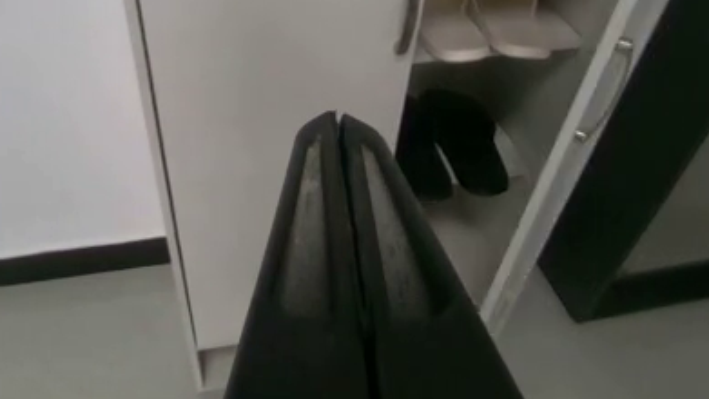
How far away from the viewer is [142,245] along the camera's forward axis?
0.951 m

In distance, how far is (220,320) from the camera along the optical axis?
0.722 meters

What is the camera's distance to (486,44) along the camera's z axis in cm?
60.4

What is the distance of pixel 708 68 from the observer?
0.707 metres

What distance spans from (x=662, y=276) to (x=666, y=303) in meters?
0.074

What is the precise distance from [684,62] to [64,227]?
0.879m

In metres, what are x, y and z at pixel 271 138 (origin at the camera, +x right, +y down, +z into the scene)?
(-0.077, -0.055, 0.529)

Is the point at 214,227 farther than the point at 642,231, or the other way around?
the point at 642,231

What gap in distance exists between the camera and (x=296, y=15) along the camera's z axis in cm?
44.5

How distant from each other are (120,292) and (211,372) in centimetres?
21.2

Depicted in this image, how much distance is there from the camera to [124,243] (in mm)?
942

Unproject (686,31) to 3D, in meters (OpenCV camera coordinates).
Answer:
(0.382, -0.196, 0.723)

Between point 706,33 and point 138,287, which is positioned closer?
point 706,33

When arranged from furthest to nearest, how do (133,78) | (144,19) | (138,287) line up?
(138,287), (133,78), (144,19)

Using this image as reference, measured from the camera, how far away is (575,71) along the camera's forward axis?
26.51 inches

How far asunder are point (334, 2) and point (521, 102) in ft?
1.330

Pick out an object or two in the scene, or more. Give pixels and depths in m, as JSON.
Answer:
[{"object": "black slippers", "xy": [456, 144], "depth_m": 0.794}]

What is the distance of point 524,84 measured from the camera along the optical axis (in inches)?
30.30
